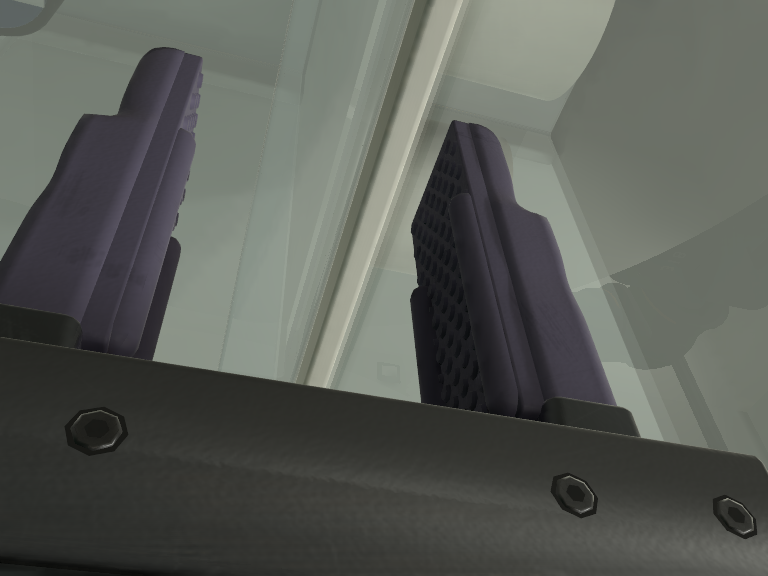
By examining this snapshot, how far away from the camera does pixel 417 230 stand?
6.07 inches

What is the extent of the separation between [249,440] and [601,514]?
3.3 centimetres

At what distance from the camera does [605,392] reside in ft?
0.316

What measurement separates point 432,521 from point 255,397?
19 mm

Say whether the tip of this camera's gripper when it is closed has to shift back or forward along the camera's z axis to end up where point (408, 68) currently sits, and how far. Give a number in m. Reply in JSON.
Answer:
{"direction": "forward", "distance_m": 0.032}

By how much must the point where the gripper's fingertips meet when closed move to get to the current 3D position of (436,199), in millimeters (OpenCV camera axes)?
(24, 11, -6)

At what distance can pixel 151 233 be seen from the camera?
9.5 centimetres

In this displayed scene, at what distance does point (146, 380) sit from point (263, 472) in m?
0.014

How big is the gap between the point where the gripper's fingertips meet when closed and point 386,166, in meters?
0.052

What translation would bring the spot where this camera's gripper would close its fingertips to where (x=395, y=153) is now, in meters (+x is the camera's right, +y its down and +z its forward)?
(0.017, -0.008, 0.047)

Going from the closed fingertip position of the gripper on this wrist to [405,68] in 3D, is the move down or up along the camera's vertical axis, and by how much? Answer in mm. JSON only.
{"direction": "up", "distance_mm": 26}

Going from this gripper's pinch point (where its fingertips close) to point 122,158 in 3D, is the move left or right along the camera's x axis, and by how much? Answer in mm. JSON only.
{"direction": "left", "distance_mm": 23}

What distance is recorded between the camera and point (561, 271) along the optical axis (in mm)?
116

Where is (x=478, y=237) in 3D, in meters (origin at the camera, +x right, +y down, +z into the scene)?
(0.015, -0.008, 0.117)

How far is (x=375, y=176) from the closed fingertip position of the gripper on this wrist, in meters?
0.053

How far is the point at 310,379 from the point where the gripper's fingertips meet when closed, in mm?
123

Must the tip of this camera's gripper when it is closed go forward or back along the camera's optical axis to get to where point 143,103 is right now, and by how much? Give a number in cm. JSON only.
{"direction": "back", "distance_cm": 3.3}

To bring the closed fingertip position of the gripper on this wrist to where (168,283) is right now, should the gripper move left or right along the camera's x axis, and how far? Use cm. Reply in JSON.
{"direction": "left", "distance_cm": 2.2}

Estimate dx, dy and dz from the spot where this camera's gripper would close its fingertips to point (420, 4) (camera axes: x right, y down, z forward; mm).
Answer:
(23, -41, 28)

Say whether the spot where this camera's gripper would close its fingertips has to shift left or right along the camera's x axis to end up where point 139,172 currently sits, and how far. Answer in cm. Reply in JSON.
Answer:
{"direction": "left", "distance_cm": 2.1}
